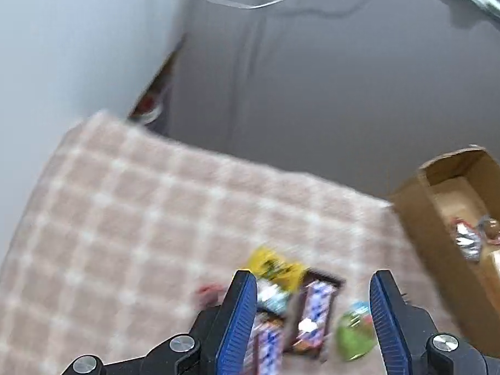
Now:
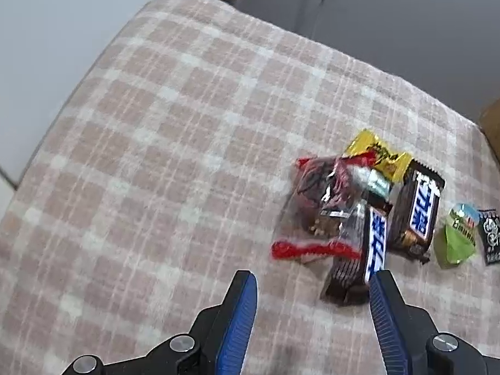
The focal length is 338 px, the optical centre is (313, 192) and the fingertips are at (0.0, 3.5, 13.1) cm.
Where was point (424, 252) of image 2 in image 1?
[319, 354]
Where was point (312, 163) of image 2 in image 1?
[211, 289]
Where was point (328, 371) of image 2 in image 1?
out of view
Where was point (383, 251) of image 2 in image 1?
[277, 360]
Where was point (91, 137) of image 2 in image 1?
[34, 278]
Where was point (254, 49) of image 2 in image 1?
[157, 178]
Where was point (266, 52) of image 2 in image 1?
[168, 179]
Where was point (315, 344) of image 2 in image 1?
out of view
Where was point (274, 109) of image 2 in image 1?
[178, 238]
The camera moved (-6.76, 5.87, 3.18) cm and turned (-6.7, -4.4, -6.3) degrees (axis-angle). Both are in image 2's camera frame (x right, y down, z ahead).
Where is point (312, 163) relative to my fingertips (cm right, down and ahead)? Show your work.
Match in image 1: (211, 289)
Lens distortion: too large to triangulate
Estimated depth ≈ 21.4 cm
Right of the camera = (x - centre x) · depth / focal length = (312 - 313) · 21.4 / 338 = -0.1 cm
Down from the camera = (y - centre y) · depth / focal length = (163 - 192) · 21.4 / 338 = -1.8 cm
Offset = (right, down, depth) - fingertips = (-0.1, -1.8, 21.4) - (0.0, 3.5, 13.1) = (-0.1, -5.3, 8.3) cm
Between the fingers? no
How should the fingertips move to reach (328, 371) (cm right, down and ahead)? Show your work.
Match in image 1: out of view, so can't triangulate
Estimated depth ≈ 18.6 cm
Right of the camera ≈ 0.9 cm
Down from the camera ≈ 11.0 cm
Offset = (right, down, depth) - fingertips = (0.9, 11.0, 18.6) - (0.0, 3.5, 13.1) = (0.9, 7.5, 5.5) cm
Between the fingers? no
